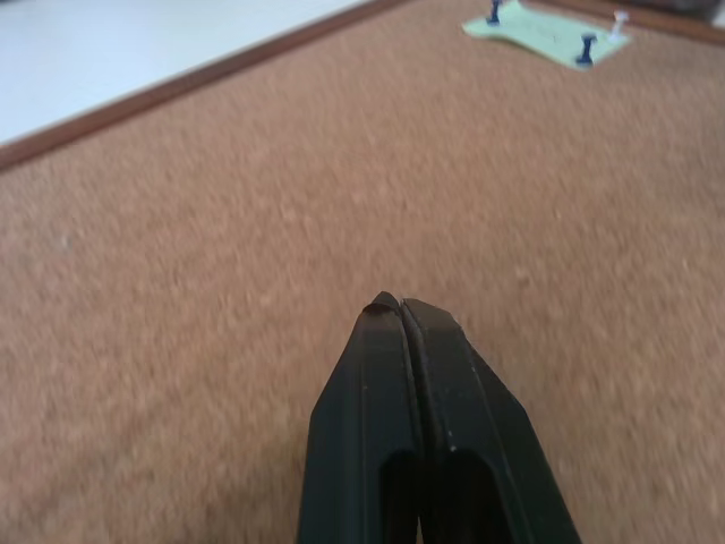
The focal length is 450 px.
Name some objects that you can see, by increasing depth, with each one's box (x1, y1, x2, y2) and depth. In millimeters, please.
brown cork board: [0, 0, 725, 544]; 138 mm
blue push pin: [575, 34, 597, 66]; 222 mm
green paper note: [462, 0, 630, 70]; 241 mm
white push pin: [608, 10, 629, 42]; 251 mm

